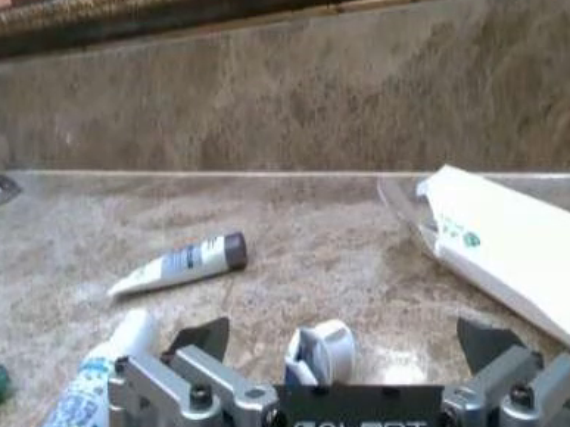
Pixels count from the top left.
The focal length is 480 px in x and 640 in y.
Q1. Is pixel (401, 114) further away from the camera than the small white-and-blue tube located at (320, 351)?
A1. yes

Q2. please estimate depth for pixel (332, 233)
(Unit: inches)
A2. It's about 16.3 in away.

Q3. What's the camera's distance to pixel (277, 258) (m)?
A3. About 0.406 m.

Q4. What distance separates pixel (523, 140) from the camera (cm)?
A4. I'd estimate 40.0 cm.

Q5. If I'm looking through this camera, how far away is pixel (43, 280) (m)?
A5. Its depth is about 0.474 m.

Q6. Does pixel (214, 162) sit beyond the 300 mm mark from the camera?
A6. yes

